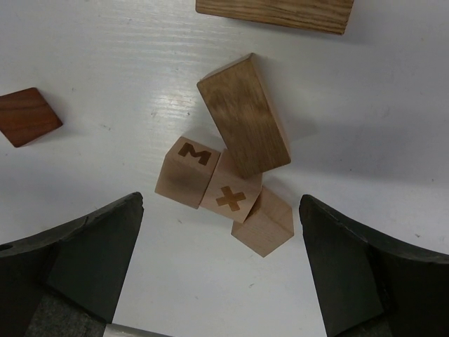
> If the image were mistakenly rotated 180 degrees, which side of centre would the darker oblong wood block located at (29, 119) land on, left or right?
right
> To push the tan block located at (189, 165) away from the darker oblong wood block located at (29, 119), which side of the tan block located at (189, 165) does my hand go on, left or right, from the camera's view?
left
